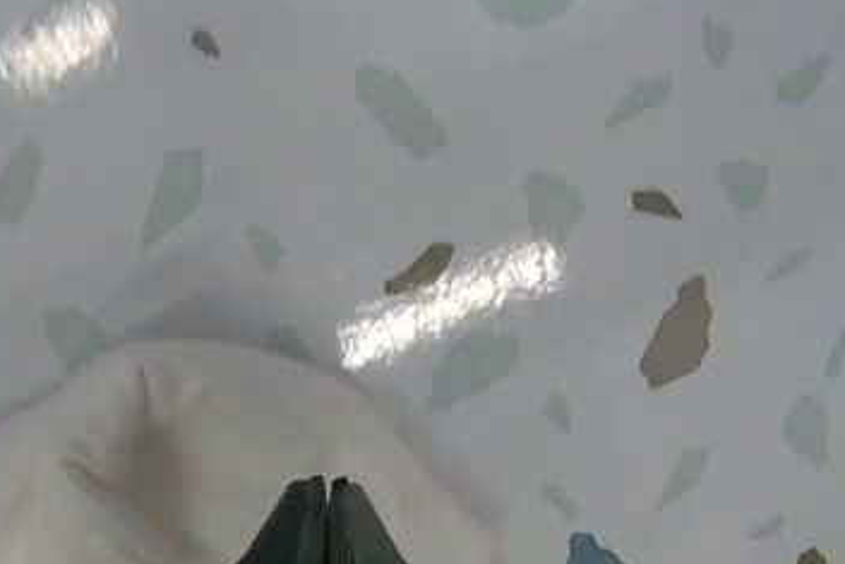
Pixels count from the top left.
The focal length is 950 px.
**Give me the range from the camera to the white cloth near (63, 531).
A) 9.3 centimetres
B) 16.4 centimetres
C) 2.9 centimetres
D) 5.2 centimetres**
B)

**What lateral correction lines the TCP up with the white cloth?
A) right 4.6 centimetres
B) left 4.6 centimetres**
B)

